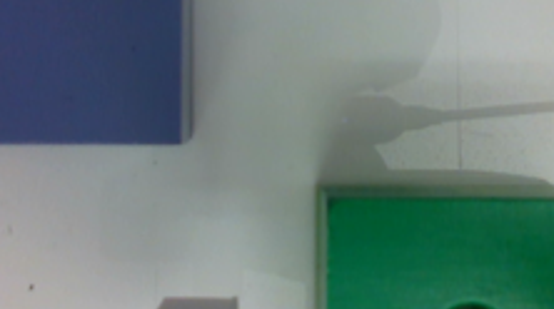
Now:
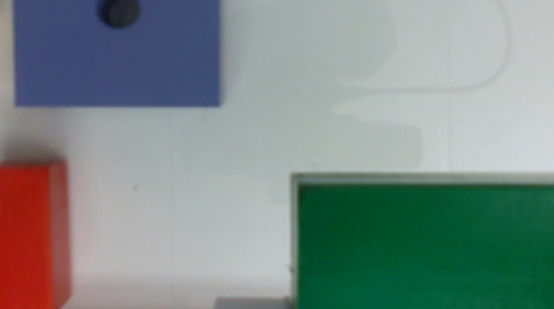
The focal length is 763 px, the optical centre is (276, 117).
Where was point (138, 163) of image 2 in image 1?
[36, 246]
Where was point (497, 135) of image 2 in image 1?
out of view
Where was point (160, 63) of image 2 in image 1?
[67, 60]
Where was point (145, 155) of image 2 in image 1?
[50, 232]
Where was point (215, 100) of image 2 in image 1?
[175, 134]
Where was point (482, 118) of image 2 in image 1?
out of view
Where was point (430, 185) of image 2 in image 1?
moved
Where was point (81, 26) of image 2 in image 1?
out of view
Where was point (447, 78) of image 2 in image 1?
out of view
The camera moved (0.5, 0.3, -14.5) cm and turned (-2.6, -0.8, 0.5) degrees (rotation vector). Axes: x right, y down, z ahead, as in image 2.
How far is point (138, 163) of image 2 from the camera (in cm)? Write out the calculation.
In image 1: (36, 246)
Lens distortion: small
Without the rotation = (36, 246) rotated by (2.6, 0.8, -0.5) degrees = (50, 212)
Shift in x = 50 - 138 = -88 px
Pixels from centre = 50 - 276 = -226 px
Depth = (focal length * move right - pixels from centre * move ahead) / shift = (763 * 0.5 - (-226) * (-14.5)) / (-88) = (381.5 - 3277) / (-88) = -2895.5 / (-88) = 32.9 cm
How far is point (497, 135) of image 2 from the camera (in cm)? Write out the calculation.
In image 1: out of view, so can't triangulate
Depth by eye: about 33.3 cm
